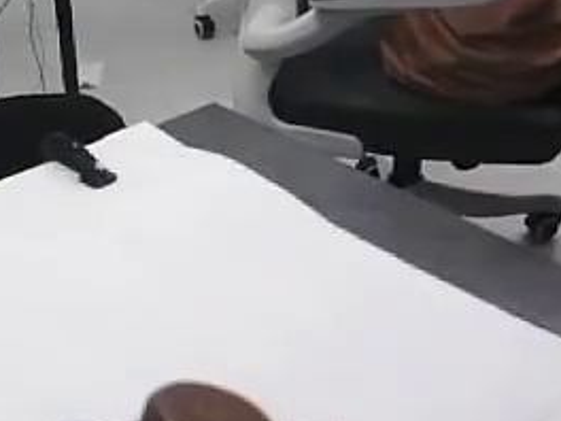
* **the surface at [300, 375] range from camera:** 56.2 centimeters
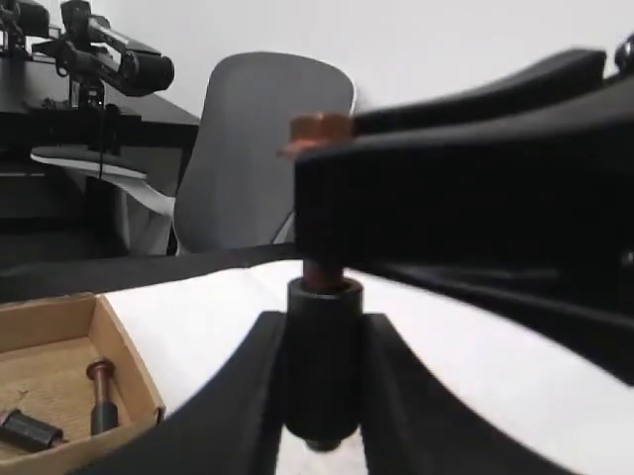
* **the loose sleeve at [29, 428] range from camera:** 32.2 centimeters
